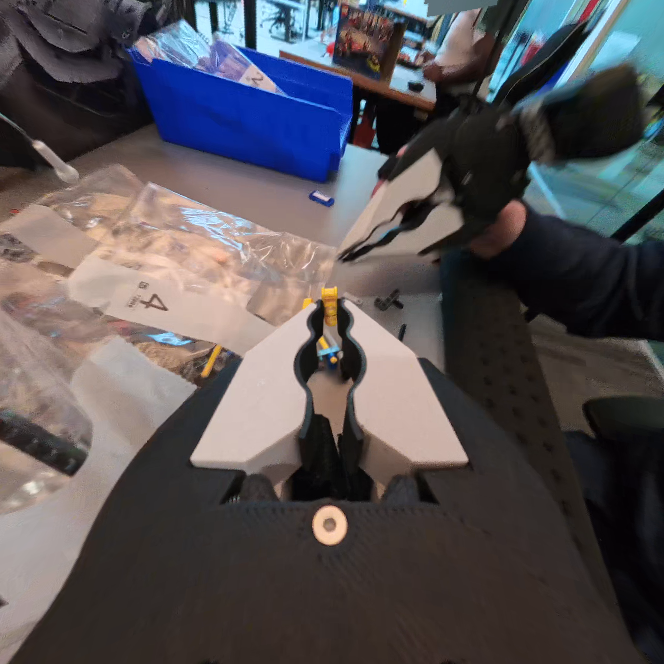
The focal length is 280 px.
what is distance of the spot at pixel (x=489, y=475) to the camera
Approximately 6.1 cm.
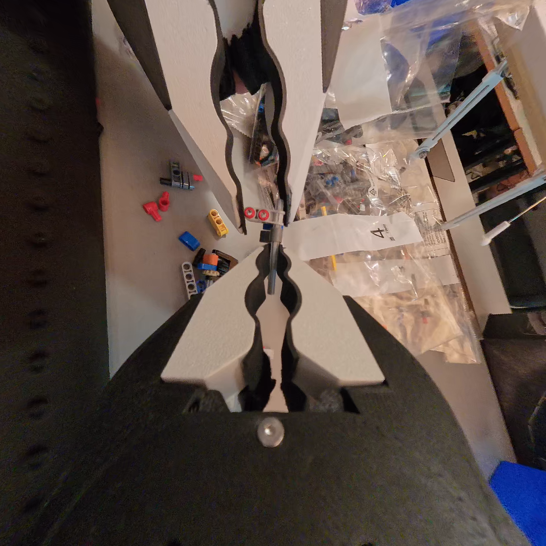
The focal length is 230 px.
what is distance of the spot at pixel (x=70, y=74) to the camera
Approximately 15.6 cm.
